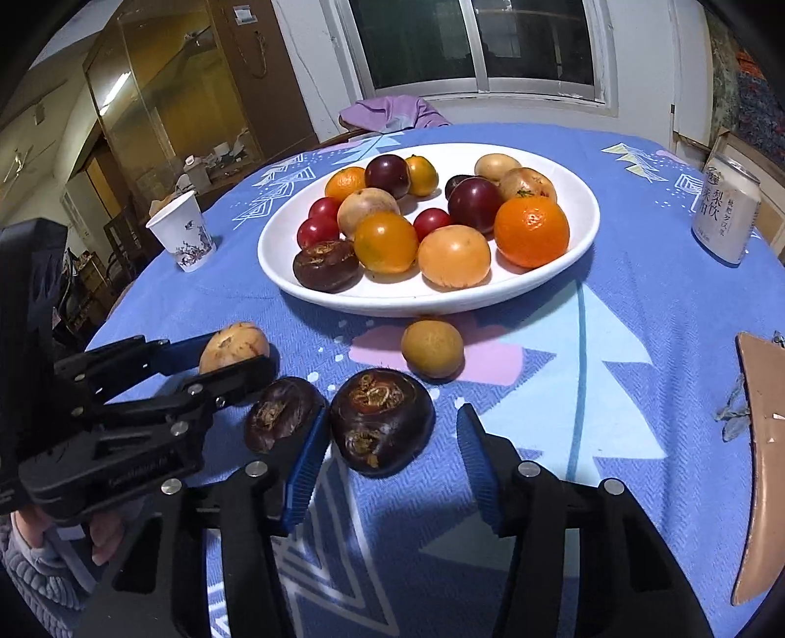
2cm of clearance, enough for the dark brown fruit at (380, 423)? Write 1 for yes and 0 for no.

0

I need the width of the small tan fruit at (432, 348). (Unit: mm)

28mm

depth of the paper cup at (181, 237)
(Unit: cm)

26.5cm

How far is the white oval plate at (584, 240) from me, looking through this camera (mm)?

129mm

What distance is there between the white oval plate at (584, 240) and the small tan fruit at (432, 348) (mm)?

99mm

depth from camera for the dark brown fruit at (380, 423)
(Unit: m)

0.109m

